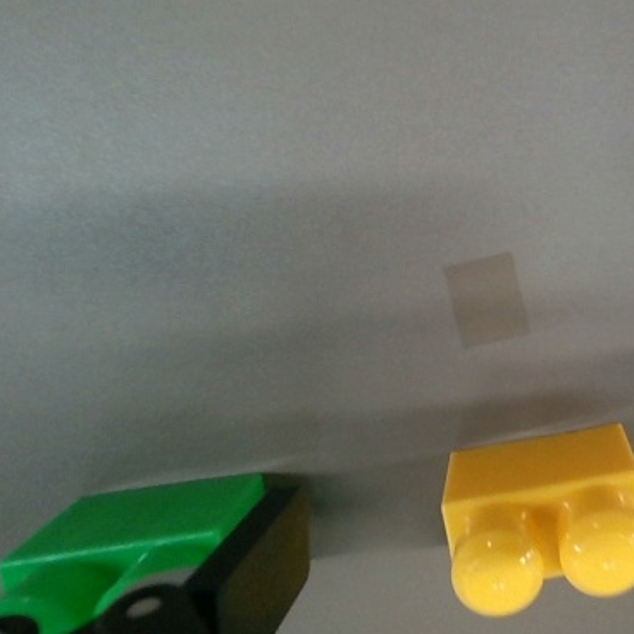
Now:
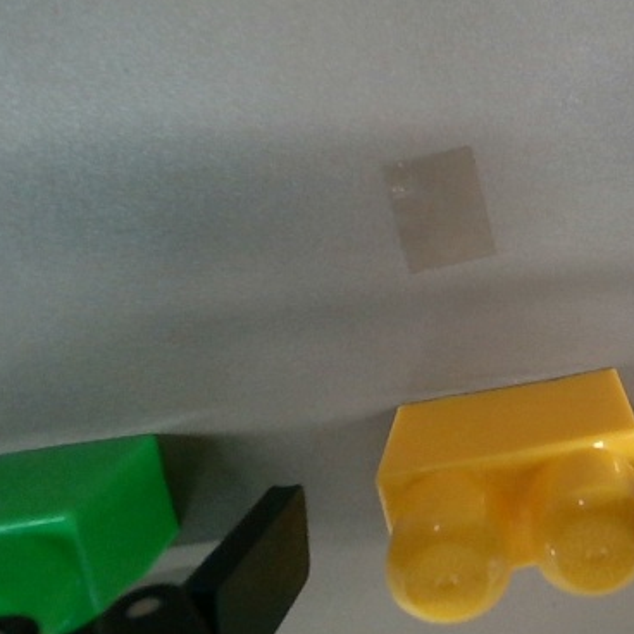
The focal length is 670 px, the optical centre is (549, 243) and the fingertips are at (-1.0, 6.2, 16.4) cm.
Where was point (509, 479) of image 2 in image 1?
[539, 509]
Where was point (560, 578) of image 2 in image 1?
[583, 584]
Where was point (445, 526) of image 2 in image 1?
[493, 544]
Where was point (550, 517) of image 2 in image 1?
[572, 537]
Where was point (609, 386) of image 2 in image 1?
[615, 437]
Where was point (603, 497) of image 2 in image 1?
[612, 521]
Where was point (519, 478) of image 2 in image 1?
[547, 507]
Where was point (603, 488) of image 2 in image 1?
[611, 514]
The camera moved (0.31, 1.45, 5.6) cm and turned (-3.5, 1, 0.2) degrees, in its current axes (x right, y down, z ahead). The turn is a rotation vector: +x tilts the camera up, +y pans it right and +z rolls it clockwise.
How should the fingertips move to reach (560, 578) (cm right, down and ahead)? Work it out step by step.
Same point in image 1: (583, 584)
Lens distortion: small
Corrected for the turn = (583, 584) rotated by (3.5, -1, -0.2) degrees = (572, 534)
Parallax in y = 534 - 578 = -44 px
Pixels from centre = 534 - 243 = 291 px
Depth = (focal length * move down - pixels from centre * move ahead) / parallax = (670 * 1.45 - 291 * 5.6) / (-44) = (971.5 - 1629.6) / (-44) = -658.1 / (-44) = 15.0 cm
Right of the camera = (x - centre x) * depth / focal length = (560 - 549) * 15.0 / 670 = 0.2 cm
Down from the camera = (y - centre y) * depth / focal length = (578 - 243) * 15.0 / 670 = 7.5 cm
From the fingertips = (right, down, depth) - fingertips = (0.2, 7.5, 15.0) - (-1.0, 6.2, 16.4) = (1.2, 1.3, -1.4) cm
Would the fingertips close on that exact spot? maybe
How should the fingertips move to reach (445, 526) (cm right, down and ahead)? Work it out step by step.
Same point in image 1: (493, 544)
Lens distortion: small
Corrected for the turn = (493, 544) rotated by (3.5, -1, -0.2) degrees = (484, 497)
Parallax in x = 484 - 445 = 39 px
Pixels from centre = 484 - 549 = -65 px
Depth = (focal length * move right - pixels from centre * move ahead) / parallax = (670 * 0.31 - (-65) * 5.6) / 39 = (207.7 - (-364)) / 39 = 571.7 / 39 = 14.7 cm
Right of the camera = (x - centre x) * depth / focal length = (445 - 549) * 14.7 / 670 = -2.3 cm
Down from the camera = (y - centre y) * depth / focal length = (526 - 243) * 14.7 / 670 = 6.2 cm
From the fingertips = (right, down, depth) - fingertips = (-2.3, 6.2, 14.7) - (-1.0, 6.2, 16.4) = (-1.3, 0.0, -1.7) cm
Would the fingertips close on that exact spot? yes
